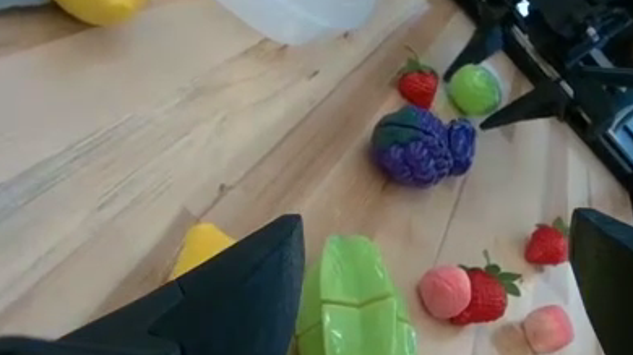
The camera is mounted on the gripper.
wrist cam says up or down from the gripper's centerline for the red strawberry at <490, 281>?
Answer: Down.
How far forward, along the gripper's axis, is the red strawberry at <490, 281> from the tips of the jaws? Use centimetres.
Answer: About 17.0 cm.
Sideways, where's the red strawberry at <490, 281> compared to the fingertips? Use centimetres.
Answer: 5.2 cm right.
